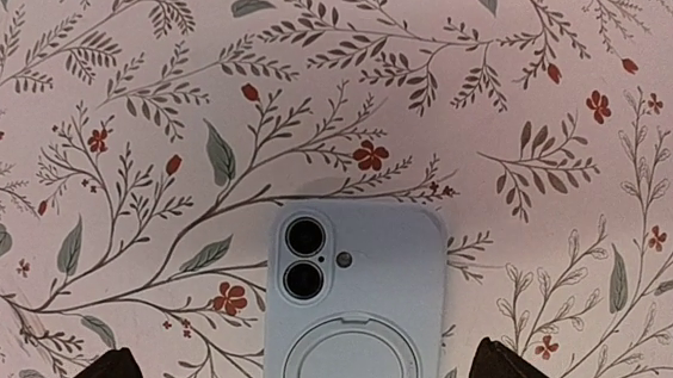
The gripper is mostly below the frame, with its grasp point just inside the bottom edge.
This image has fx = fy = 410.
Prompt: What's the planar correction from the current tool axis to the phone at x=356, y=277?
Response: You'd move 0.9 inches to the right and 0.9 inches down.

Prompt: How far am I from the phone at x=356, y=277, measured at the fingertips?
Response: About 2.8 inches straight-line.

